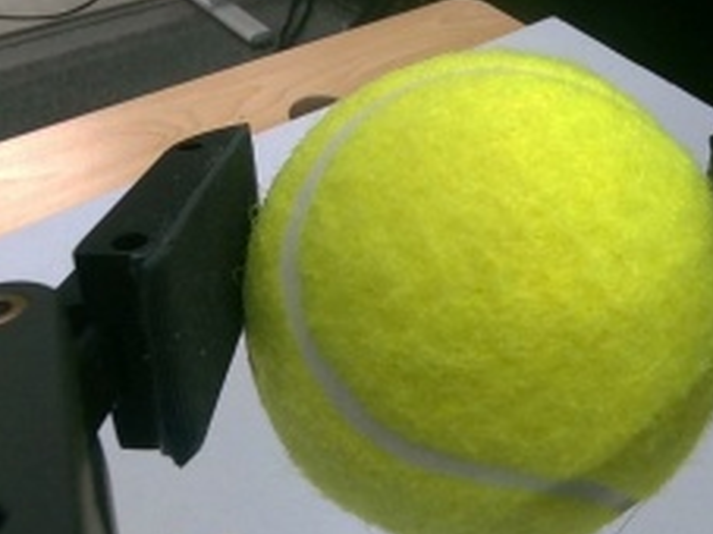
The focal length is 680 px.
Operator: Estimate depth: point x=337, y=89.
Robot: 20.6 in
Operator: how far apart point x=570, y=1 and point x=689, y=287
Robot: 57.0 in
Operator: What is the depth separation between point x=14, y=168 and point x=570, y=1, the farther of the two?
Robot: 35.8 in
Operator: depth of point x=570, y=353
Robot: 2.4 in
Operator: How far is point x=146, y=54 from where the picture was taken?
Robot: 70.0 in
Operator: the depth at point x=529, y=403?
Robot: 2.4 in
Operator: Let me check the distance from point x=529, y=403 to point x=14, y=168.
Robot: 17.1 in
